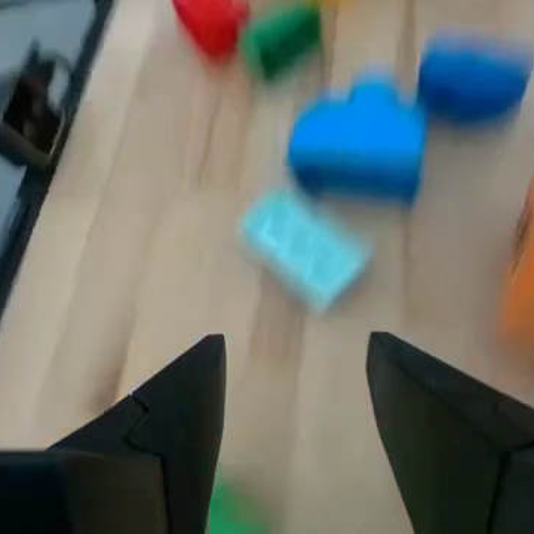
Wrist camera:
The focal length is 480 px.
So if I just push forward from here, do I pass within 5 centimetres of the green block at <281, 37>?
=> No
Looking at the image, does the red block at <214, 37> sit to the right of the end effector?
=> No
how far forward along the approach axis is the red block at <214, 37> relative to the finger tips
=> Around 24.3 centimetres to go.
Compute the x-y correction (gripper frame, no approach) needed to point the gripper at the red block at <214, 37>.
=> You'd move 3.3 centimetres left and 8.7 centimetres up.
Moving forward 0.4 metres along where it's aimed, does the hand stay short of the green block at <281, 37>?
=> No
